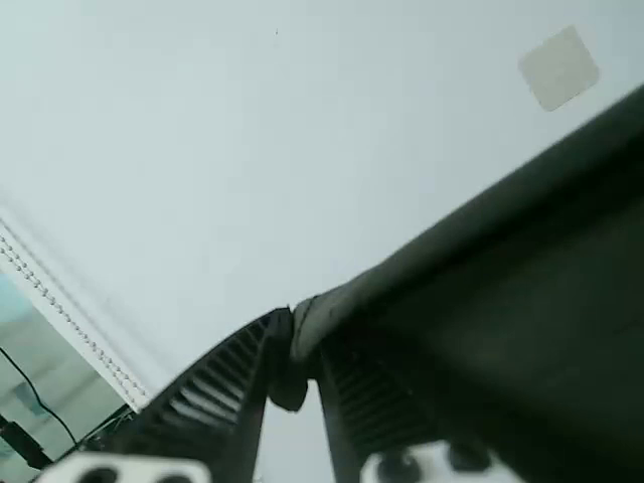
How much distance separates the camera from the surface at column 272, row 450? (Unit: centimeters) about 55.9 centimetres
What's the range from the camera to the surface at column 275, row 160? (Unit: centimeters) about 47.9 centimetres
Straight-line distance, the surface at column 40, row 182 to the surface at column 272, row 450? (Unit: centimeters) about 40.4 centimetres
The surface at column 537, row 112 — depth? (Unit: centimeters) about 45.9 centimetres
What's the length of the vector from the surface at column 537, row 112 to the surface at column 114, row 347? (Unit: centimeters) about 52.7 centimetres
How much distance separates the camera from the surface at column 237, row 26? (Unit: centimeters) about 45.9 centimetres
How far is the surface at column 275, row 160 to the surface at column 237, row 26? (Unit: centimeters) about 13.7 centimetres
